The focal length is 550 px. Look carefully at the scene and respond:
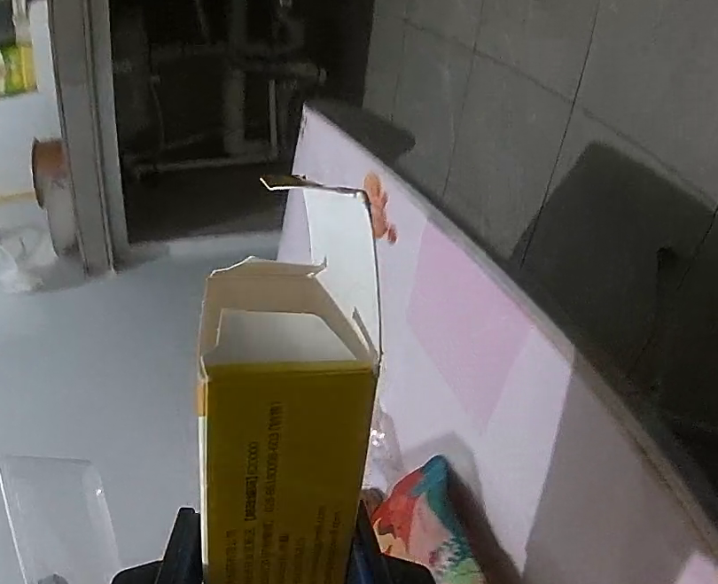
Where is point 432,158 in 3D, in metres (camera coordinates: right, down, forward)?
(0.170, -0.305, 1.215)

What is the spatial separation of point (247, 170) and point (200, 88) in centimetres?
30.3

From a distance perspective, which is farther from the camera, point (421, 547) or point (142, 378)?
point (142, 378)

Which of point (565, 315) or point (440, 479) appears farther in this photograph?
point (440, 479)

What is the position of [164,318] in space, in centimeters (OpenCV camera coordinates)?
(-41.4, 5.1, 112.0)

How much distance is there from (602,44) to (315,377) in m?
0.82

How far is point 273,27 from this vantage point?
52.75 inches

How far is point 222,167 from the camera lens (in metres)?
1.65

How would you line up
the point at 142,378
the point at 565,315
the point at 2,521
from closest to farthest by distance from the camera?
the point at 565,315 < the point at 2,521 < the point at 142,378

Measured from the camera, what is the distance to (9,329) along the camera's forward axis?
1.01m

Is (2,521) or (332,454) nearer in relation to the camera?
(332,454)

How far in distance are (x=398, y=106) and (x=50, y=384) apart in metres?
1.03

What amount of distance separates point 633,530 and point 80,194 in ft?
3.95

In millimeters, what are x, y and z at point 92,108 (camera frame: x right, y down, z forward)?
(-528, -404, 1000)

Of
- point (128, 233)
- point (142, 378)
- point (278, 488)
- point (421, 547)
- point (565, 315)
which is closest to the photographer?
point (278, 488)

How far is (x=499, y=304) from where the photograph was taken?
243 millimetres

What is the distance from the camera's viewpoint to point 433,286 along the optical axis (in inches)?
11.81

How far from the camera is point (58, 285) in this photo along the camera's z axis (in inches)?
45.69

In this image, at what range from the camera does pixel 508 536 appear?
0.24 m

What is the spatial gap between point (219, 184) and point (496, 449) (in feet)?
4.76

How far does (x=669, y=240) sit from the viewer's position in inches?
25.36

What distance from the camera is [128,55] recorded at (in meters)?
1.05

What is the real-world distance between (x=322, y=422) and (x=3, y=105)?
1750 mm
